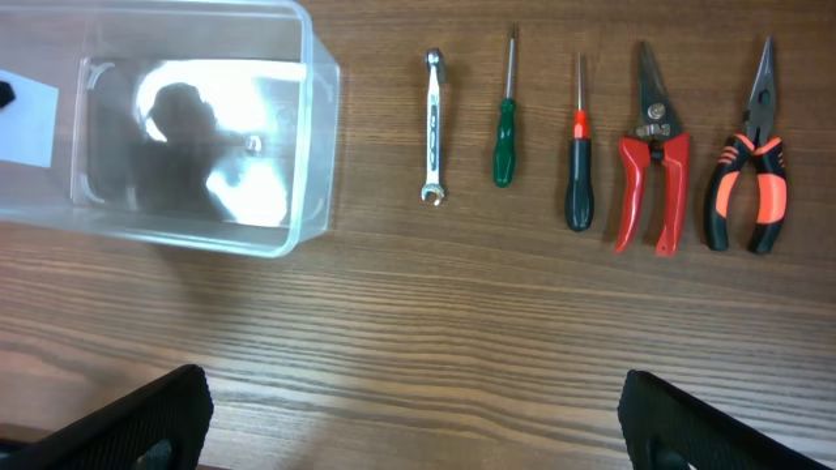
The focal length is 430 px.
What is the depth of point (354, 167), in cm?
39.8
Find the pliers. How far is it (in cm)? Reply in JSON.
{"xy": [657, 142], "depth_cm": 34.0}
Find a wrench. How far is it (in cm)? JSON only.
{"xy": [434, 188], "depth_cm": 37.8}
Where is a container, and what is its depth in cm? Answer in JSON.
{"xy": [170, 116], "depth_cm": 42.9}
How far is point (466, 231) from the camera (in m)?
0.382
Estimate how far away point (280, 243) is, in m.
0.415
